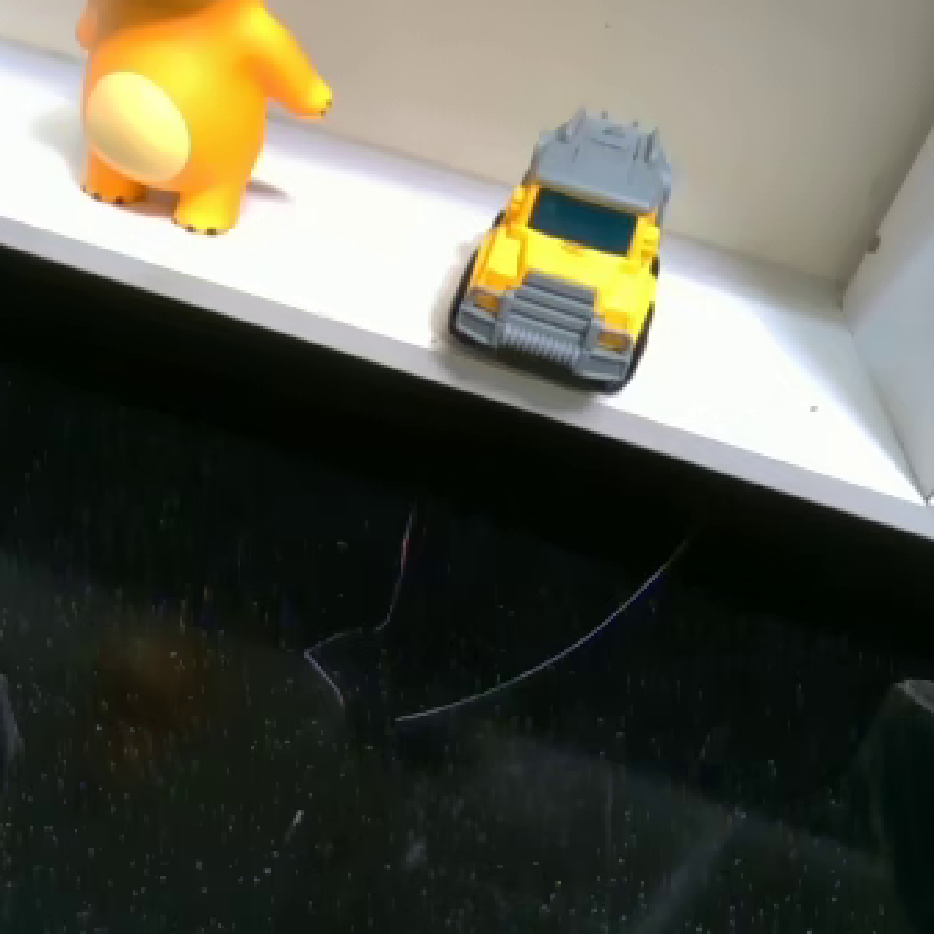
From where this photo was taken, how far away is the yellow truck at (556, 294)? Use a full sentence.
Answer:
The range from the camera to the yellow truck at (556, 294) is 26.7 cm.
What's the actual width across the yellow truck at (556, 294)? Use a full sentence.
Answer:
The real-world width of the yellow truck at (556, 294) is close to 5.1 cm.
